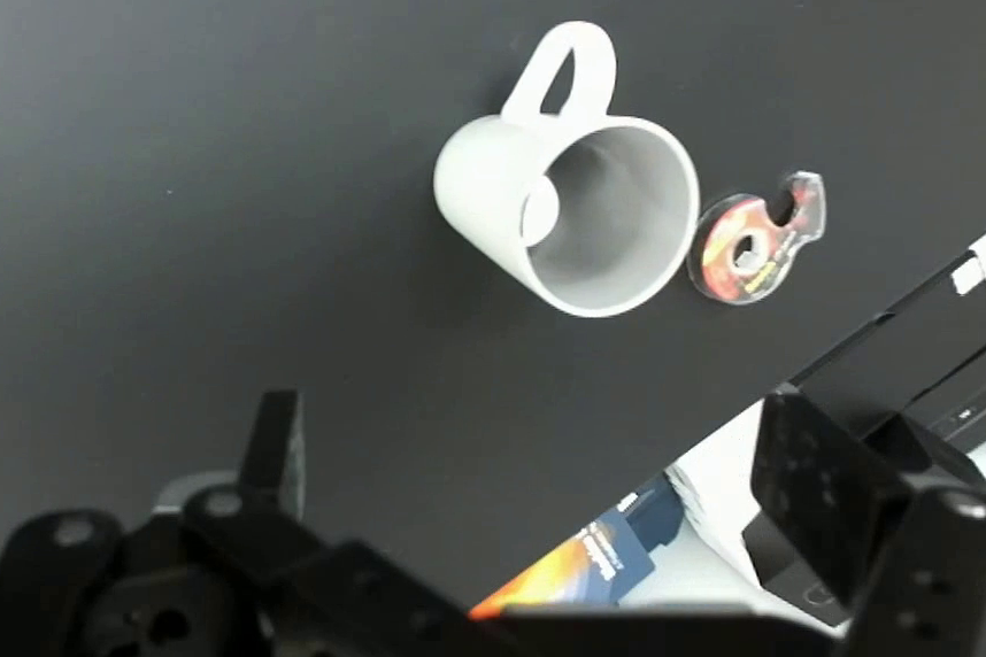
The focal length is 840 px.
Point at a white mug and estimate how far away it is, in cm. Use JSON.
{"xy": [614, 229], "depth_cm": 41.3}
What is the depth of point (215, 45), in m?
0.413
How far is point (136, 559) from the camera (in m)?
0.112
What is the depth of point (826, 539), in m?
0.136
